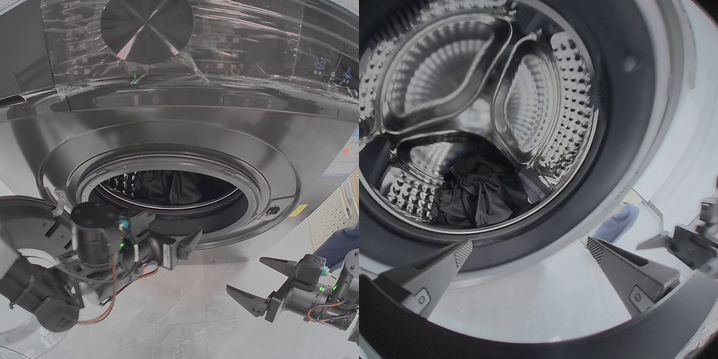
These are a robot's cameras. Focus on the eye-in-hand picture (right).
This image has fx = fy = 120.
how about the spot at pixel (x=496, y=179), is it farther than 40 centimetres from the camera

No

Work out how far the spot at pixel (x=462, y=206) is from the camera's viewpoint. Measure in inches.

About 8.8 inches

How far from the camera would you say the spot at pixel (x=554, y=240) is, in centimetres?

About 19.3 centimetres

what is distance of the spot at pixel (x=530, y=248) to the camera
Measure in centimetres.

About 19.3 centimetres

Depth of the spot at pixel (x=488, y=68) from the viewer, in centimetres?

About 18.6 centimetres

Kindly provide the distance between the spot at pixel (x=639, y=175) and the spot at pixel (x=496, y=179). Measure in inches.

About 11.4 inches

